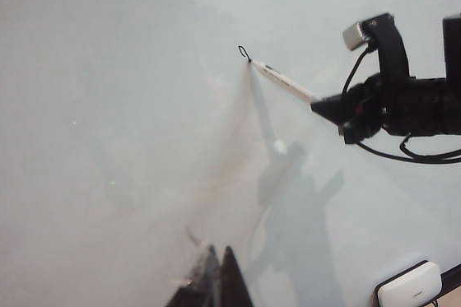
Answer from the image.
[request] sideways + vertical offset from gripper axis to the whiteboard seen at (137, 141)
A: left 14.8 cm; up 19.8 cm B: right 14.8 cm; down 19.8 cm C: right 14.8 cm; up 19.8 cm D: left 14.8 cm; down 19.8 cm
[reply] D
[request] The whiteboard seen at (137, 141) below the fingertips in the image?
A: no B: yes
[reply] A
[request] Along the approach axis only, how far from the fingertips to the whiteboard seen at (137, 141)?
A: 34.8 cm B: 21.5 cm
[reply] A
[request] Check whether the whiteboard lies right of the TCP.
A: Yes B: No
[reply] B
